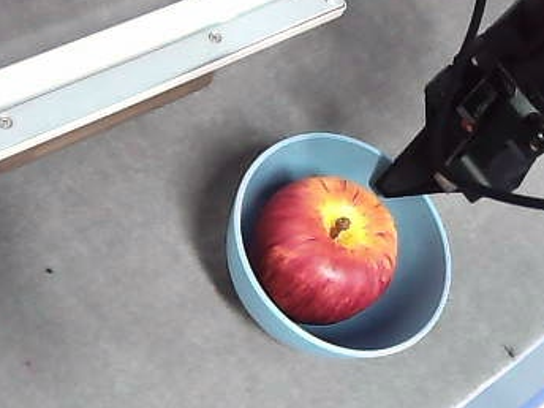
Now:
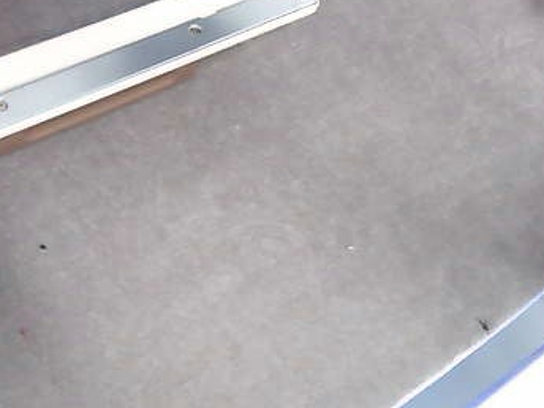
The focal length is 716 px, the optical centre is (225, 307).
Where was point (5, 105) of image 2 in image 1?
[10, 121]
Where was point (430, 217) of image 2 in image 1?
[456, 235]
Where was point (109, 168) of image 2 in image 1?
[120, 184]
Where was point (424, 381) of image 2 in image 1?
out of view
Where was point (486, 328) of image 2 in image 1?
[511, 354]
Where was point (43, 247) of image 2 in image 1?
[49, 271]
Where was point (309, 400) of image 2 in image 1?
out of view
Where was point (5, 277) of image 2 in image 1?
[9, 304]
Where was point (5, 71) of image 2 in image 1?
[10, 84]
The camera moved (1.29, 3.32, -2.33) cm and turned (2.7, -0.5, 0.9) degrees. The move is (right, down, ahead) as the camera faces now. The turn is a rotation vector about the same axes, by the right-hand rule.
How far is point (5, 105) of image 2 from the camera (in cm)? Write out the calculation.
In image 1: (10, 121)
Lens distortion: small
With the camera's turn undone = (10, 121) rotated by (-2.7, 0.5, -0.9) degrees = (17, 160)
Parallax in y = 160 - 105 = 55 px
Pixels from centre = 160 - 307 = -147 px
Depth = (focal length × move down - pixels from centre × move ahead) / parallax = (716 × 3.32 - (-147) × (-2.33)) / 55 = (2377.12 - 342.51) / 55 = 2034.61 / 55 = 37.0 cm
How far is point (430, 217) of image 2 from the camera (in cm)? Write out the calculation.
In image 1: (456, 235)
Lens distortion: small
With the camera's turn undone = (456, 235) rotated by (-2.7, 0.5, -0.9) degrees = (461, 265)
Parallax in y = 265 - 217 = 48 px
Pixels from centre = 265 - 307 = -42 px
Depth = (focal length × move down - pixels from centre × move ahead) / parallax = (716 × 3.32 - (-42) × (-2.33)) / 48 = (2377.12 - 97.86) / 48 = 2279.26 / 48 = 47.5 cm
